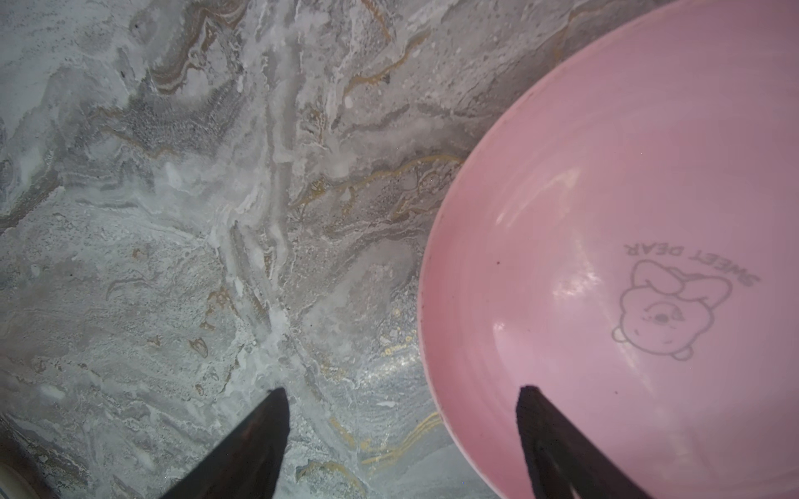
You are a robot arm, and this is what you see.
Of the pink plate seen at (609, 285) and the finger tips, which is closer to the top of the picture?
the pink plate seen at (609, 285)
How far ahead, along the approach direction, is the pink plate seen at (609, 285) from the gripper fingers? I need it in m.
0.038
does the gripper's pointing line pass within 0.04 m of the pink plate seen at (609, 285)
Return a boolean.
false
